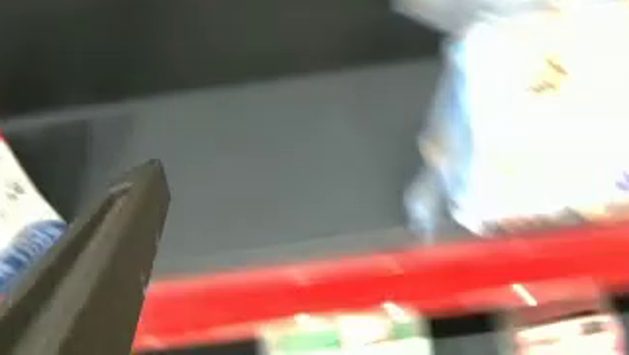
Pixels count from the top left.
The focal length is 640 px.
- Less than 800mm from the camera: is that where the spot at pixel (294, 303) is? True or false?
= true
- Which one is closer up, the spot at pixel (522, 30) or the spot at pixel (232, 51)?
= spot at pixel (522, 30)
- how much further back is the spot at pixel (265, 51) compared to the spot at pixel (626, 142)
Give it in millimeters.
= 174
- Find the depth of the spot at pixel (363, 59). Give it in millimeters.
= 430
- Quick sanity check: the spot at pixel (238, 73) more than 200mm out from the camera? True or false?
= true
